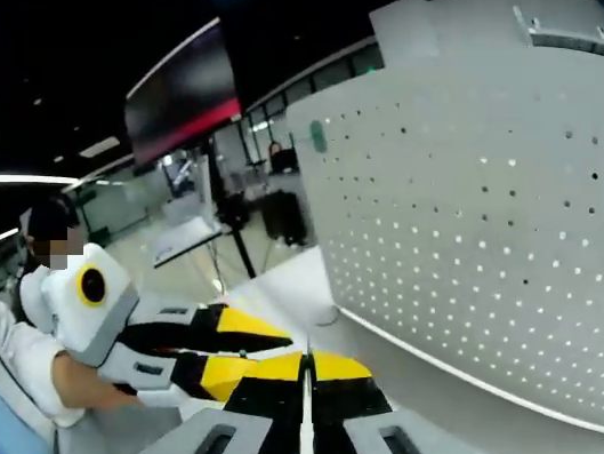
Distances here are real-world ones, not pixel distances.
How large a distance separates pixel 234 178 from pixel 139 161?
14.173 ft

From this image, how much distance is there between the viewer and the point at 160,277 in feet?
9.50

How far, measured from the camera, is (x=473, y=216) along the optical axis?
0.571ft

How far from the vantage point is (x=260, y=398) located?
61mm

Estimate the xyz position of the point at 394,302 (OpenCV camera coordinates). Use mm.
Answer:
(127, 103, 304)

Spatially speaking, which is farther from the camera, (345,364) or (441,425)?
(441,425)

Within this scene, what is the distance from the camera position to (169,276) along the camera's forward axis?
287.5cm

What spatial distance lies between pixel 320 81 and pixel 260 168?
220.8cm

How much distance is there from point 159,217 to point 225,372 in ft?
17.42

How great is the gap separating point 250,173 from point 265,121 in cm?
127.2

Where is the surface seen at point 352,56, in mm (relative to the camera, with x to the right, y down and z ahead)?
(815, -2855, 3241)

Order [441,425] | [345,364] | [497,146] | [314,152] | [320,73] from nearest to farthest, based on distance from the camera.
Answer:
[345,364]
[497,146]
[441,425]
[314,152]
[320,73]

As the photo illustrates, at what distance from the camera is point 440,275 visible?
0.23 metres

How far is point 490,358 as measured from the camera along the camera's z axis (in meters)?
0.19

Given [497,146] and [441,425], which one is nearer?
[497,146]

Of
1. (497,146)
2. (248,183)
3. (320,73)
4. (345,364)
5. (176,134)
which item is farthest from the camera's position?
(248,183)

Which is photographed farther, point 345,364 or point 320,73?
point 320,73

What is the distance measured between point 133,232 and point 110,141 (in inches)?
83.96

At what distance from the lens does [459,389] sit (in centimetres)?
21.2

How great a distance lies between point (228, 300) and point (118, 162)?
5.45m

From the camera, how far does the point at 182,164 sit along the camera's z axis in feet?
14.29

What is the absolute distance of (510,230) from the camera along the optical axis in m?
0.14

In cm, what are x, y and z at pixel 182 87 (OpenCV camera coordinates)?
(-36.8, -43.3, 58.7)
